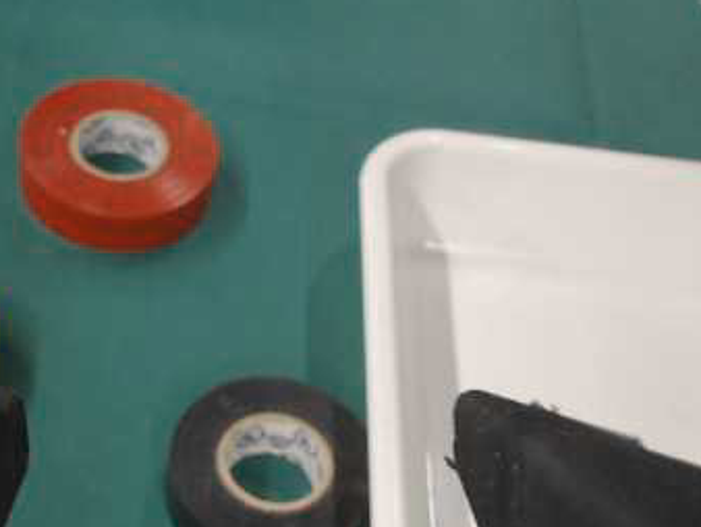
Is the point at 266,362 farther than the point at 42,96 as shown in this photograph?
No

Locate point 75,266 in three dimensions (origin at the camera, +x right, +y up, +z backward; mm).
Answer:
(-97, -1, -472)

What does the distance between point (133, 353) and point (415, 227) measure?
0.118 metres

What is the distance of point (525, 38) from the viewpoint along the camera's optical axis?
0.613 metres

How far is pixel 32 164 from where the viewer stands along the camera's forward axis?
1.560ft

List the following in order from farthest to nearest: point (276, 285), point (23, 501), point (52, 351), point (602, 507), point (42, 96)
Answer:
point (42, 96) → point (276, 285) → point (52, 351) → point (23, 501) → point (602, 507)

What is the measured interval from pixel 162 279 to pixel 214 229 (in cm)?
3.2

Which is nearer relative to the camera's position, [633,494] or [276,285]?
[633,494]

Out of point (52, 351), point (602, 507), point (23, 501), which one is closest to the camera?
point (602, 507)

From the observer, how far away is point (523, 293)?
0.505m

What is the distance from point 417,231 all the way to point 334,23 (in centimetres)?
13.3

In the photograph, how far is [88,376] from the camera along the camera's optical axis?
441 millimetres

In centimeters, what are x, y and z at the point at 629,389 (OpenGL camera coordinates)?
(9.9, -4.5, -48.2)

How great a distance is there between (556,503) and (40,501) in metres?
0.311

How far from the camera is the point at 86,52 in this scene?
0.550m

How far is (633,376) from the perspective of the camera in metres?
0.487

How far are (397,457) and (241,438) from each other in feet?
0.188

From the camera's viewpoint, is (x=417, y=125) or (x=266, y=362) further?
(x=417, y=125)

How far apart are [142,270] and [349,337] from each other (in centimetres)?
7.7

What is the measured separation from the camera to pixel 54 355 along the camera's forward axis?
1.456ft

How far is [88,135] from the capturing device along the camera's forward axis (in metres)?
0.498

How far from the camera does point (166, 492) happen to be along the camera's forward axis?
1.358 ft

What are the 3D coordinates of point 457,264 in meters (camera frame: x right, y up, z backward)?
(0.040, -0.001, -0.507)
